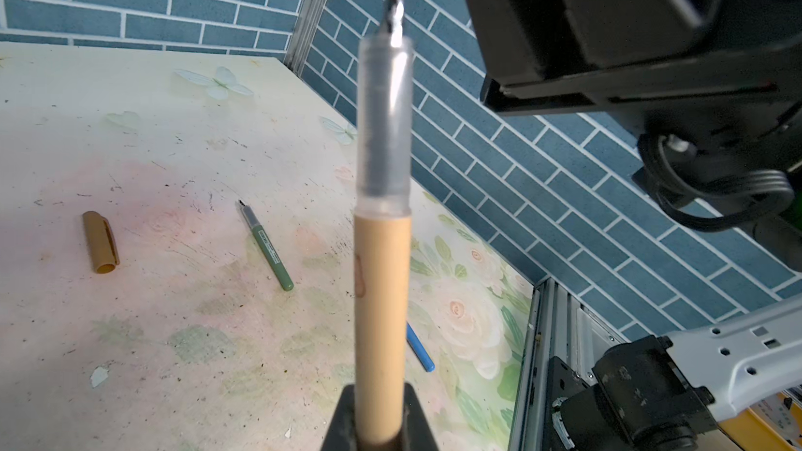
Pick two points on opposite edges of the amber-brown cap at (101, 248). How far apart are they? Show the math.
Real size ~ 5.5 cm
Edges: (92, 211), (108, 272)
Size in pixels = sqrt((108 - 92)**2 + (272 - 211)**2) = 63 px
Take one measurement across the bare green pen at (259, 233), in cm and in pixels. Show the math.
Real size ~ 12.2 cm
Edges: (241, 200), (290, 290)
Size in pixels = sqrt((290 - 241)**2 + (290 - 200)**2) = 102 px
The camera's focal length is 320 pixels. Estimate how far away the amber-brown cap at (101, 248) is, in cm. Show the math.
Distance from the camera = focal length * real size / size in pixels = 320 * 5.5 / 63 = 27.9 cm
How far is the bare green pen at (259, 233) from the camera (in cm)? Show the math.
Distance from the camera = focal length * real size / size in pixels = 320 * 12.2 / 102 = 38.3 cm
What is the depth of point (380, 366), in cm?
6.7
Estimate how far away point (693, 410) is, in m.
0.274
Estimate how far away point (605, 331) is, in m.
0.619
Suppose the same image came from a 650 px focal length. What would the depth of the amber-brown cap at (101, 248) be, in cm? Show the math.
Distance from the camera = focal length * real size / size in pixels = 650 * 5.5 / 63 = 56.7 cm
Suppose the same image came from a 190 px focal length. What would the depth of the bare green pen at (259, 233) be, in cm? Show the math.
Distance from the camera = focal length * real size / size in pixels = 190 * 12.2 / 102 = 22.7 cm
